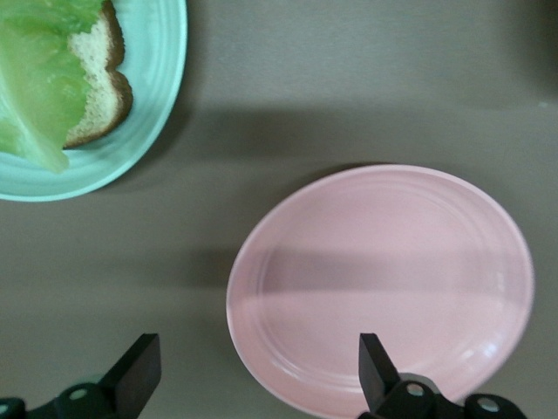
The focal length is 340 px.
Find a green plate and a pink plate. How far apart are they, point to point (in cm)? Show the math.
Green plate: pixel (153, 25), depth: about 18.3 cm
Pink plate: pixel (402, 253), depth: about 22.6 cm
Difference across the image: about 19.8 cm
Depth difference = 22.6 - 18.3 = 4.3 cm
Straight-line distance = sqrt(difference across the image^2 + depth difference^2) = sqrt(19.8^2 + 4.3^2) = 20.3 cm
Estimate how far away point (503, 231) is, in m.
0.203
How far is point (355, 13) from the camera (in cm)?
18.6
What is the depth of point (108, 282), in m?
0.246
